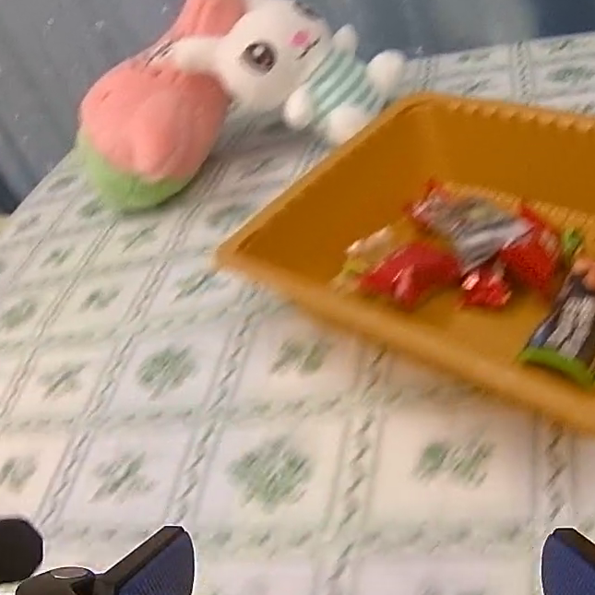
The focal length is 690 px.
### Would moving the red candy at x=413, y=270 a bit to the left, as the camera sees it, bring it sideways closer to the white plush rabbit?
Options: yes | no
yes

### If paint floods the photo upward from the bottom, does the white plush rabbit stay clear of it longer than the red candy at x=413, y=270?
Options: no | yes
yes

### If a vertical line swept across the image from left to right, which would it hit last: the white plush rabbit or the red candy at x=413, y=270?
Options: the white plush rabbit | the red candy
the red candy

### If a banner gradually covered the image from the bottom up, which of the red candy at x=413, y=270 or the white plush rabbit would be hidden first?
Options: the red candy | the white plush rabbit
the red candy

